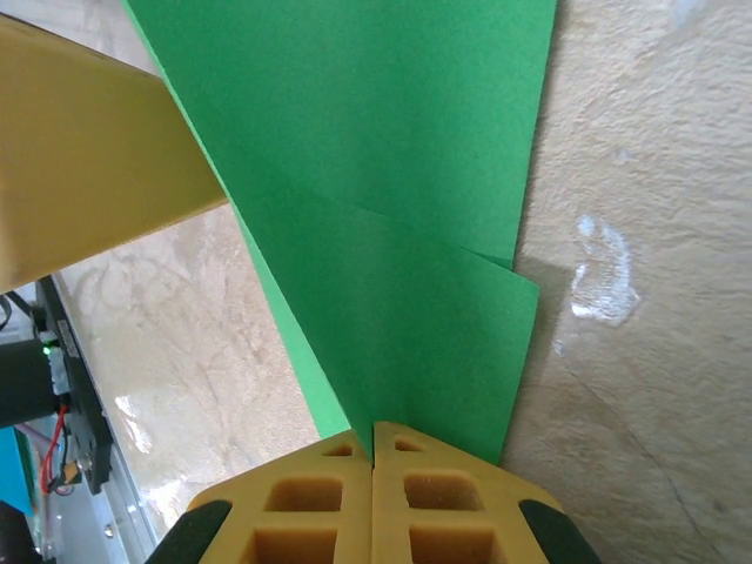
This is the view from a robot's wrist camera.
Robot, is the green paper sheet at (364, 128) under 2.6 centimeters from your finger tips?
No
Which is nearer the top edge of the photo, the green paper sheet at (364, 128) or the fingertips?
The green paper sheet at (364, 128)
